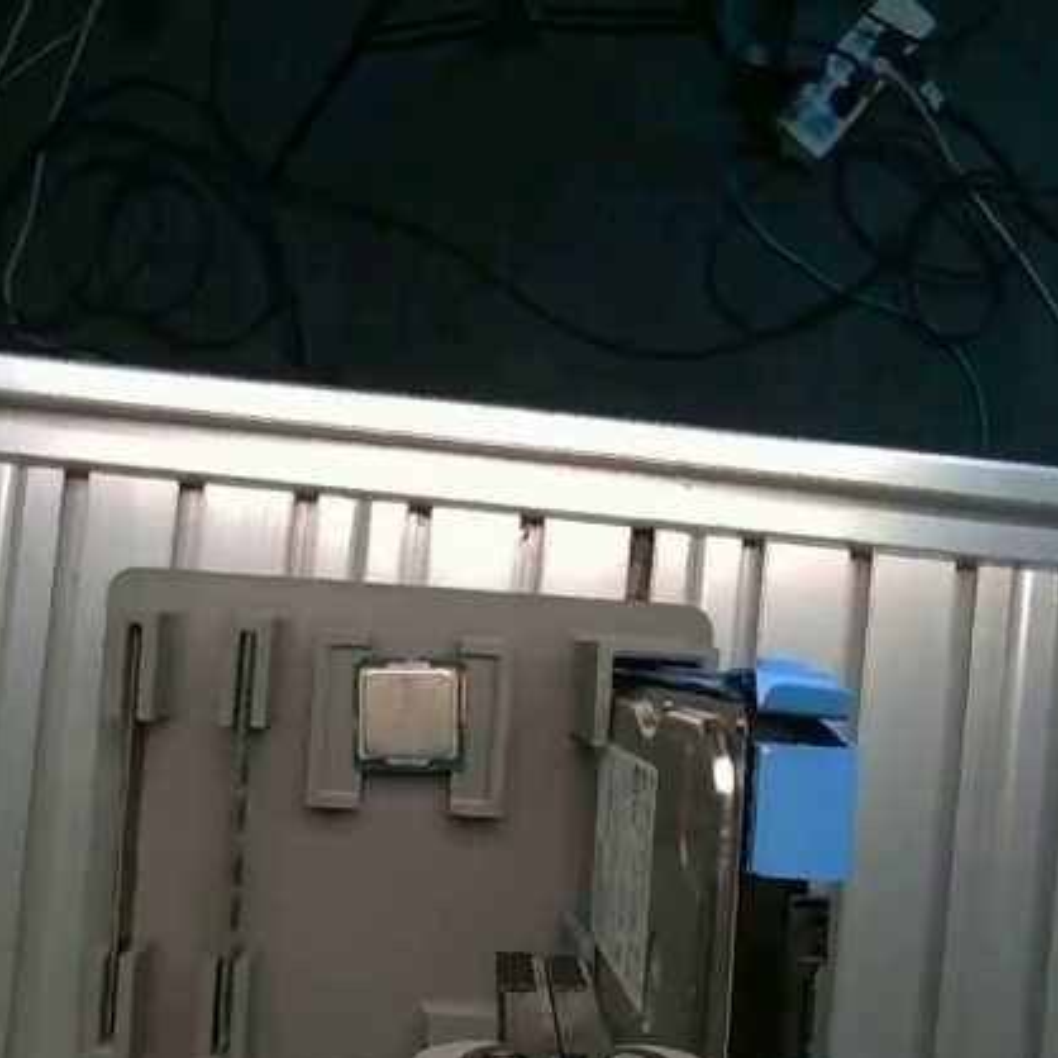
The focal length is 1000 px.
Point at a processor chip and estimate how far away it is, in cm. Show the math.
Position in the image: (408, 702)
Edges: (408, 661), (408, 770)
Apparent size = 770 - 661 = 109 px
Actual size ≈ 3.6 cm
Distance = focal length × actual size / apparent size = 1000 × 3.6 / 109 = 33.0 cm
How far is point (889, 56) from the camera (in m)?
1.202
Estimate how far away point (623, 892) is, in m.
0.275
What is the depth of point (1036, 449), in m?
1.227
